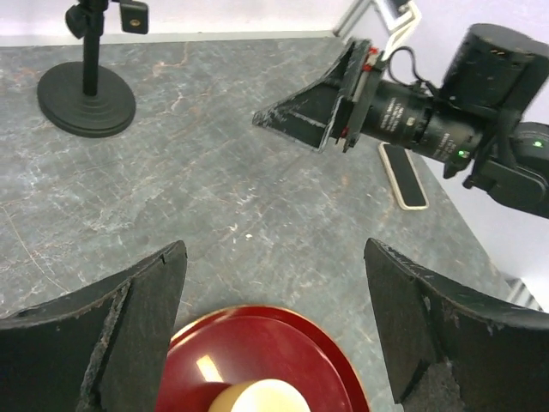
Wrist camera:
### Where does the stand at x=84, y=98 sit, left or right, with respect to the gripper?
left

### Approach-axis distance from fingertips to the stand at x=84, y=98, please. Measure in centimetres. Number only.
29.3

